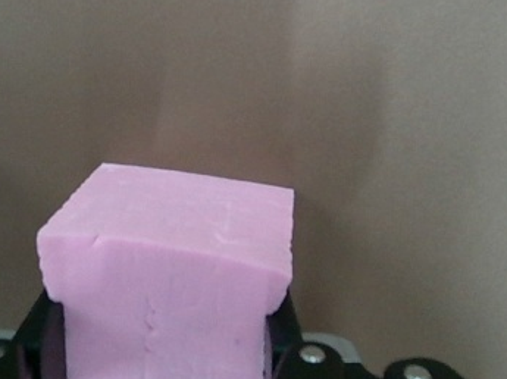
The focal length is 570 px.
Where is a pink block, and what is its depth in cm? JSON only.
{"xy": [163, 262], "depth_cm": 13.4}
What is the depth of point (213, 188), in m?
0.17
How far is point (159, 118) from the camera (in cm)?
18.5
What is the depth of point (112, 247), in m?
0.14
